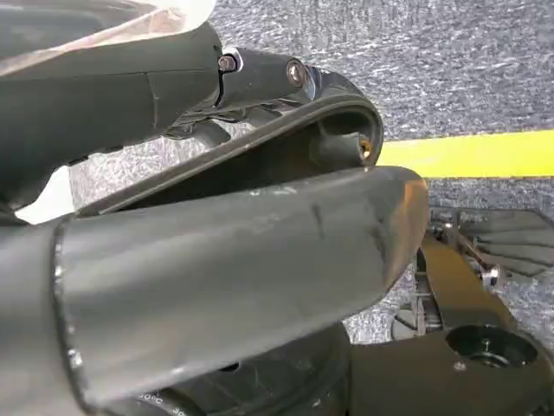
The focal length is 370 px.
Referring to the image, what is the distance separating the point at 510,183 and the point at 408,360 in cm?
47.7

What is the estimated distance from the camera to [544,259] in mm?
558

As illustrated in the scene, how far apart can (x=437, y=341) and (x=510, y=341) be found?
5.0 centimetres

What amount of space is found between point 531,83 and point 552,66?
0.104 ft

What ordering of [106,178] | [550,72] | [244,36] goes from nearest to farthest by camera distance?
[550,72], [244,36], [106,178]

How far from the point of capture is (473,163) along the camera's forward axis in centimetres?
60.2

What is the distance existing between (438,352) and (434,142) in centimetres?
47.9

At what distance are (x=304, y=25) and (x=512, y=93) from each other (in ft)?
1.283

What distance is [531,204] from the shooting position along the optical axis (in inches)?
22.26

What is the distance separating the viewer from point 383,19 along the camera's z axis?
0.643m

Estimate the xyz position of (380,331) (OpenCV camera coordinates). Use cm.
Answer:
(21.2, 25.3, 75.9)

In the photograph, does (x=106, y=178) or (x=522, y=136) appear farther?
(x=106, y=178)

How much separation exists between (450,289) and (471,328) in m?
0.090

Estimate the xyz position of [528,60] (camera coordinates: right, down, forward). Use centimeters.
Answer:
(36.6, -21.5, 53.9)

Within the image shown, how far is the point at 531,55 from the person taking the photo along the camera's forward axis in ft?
1.758

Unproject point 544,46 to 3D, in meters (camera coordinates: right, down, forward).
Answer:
(0.380, -0.229, 0.525)

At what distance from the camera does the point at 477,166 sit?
600 millimetres

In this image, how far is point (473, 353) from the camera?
253 mm

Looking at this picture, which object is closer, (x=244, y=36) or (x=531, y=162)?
(x=531, y=162)

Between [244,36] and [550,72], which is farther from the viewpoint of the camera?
[244,36]

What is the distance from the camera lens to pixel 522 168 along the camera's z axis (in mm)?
565

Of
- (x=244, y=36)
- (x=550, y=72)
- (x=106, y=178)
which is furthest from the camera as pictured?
(x=106, y=178)

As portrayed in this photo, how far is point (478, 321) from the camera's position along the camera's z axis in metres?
0.278
